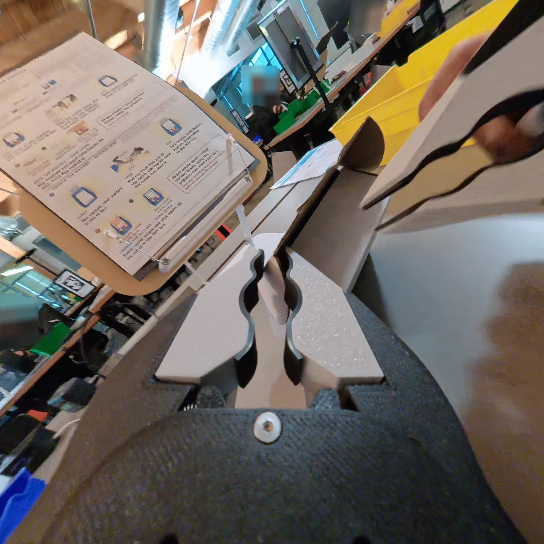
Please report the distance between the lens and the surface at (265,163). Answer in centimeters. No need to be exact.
~42 centimeters
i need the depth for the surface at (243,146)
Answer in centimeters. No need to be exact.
~41 centimeters
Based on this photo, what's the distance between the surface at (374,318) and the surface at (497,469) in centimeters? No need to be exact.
~12 centimeters
